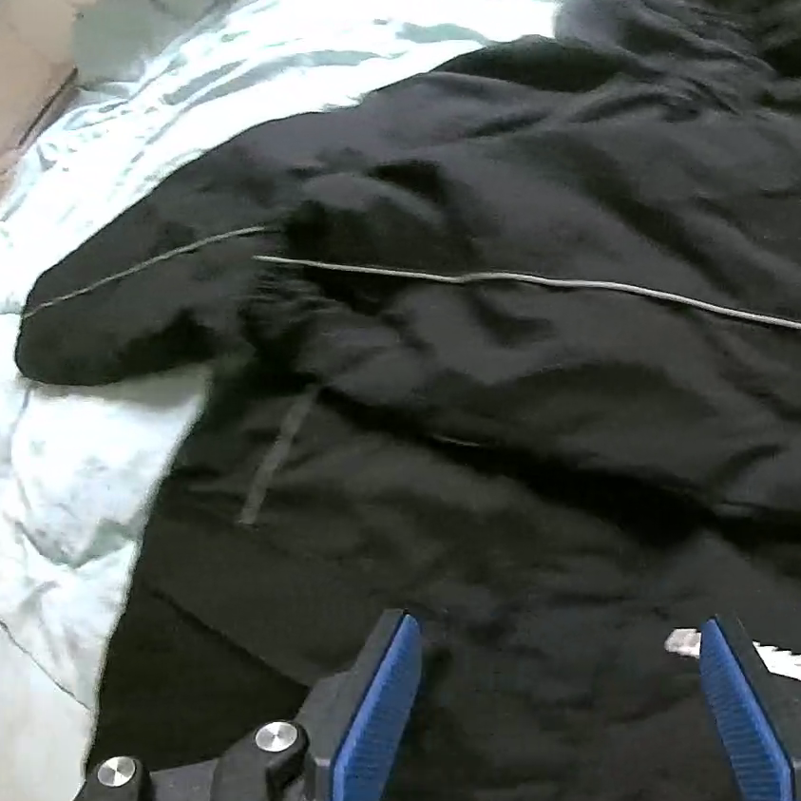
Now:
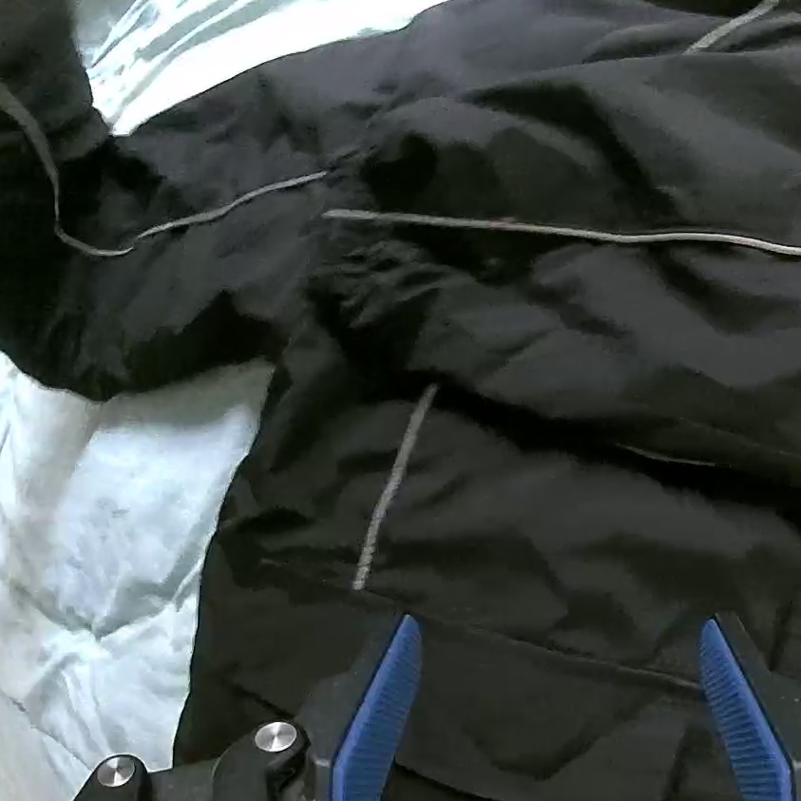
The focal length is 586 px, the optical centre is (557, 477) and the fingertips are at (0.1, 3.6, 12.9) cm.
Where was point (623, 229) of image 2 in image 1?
[447, 272]
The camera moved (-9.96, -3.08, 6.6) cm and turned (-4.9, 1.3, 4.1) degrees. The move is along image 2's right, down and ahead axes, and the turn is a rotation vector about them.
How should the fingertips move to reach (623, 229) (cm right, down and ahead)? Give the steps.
In image 1: (447, 272)
Lens distortion: large, but it mostly cancels out here
Without the rotation = (447, 272) rotated by (4.9, -1.3, -4.1) degrees = (412, 222)
Shift in x = 412 − 623 = -211 px
Pixels from centre = 412 − 557 = -145 px
Depth = (focal length × move right − pixels from centre × move ahead) ÷ shift = (586 × (-9.96) − (-145) × 6.6) ÷ (-211) = (-5836.56 − (-957)) ÷ (-211) = -4879.56 ÷ (-211) = 23.1 cm
Right of the camera ≈ 2.8 cm
Down from the camera ≈ -10.5 cm
Offset = (right, down, depth) − fingertips = (2.8, -10.5, 23.1) − (0.1, 3.6, 12.9) = (2.7, -14.1, 10.2) cm
Would the fingertips close on that exact spot? no
